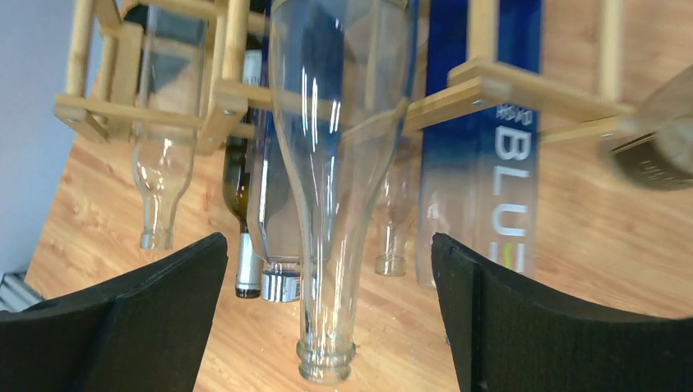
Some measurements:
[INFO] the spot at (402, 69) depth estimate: 7.2 in
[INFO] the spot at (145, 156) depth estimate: 13.2 in
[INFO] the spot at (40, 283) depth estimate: 24.2 in
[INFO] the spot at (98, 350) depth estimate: 2.8 in
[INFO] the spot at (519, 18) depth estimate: 10.0 in
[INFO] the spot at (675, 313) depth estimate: 12.7 in
